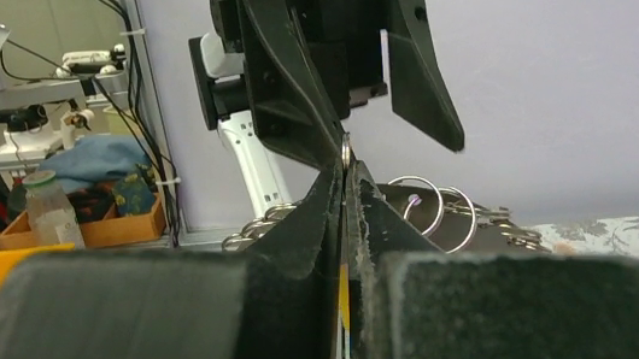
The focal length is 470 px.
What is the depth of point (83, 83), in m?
0.748
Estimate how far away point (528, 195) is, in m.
0.863
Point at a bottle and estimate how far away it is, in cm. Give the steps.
Position in the image: (48, 207)
Opposite edges: (37, 171), (59, 242)
Size in pixels = √((59 − 37)² + (242 − 171)²) = 74 px
True size ≈ 11.9 cm
Distance from the camera = focal length × true size ÷ size in pixels = 470 × 11.9 ÷ 74 = 75.6 cm
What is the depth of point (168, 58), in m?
0.771
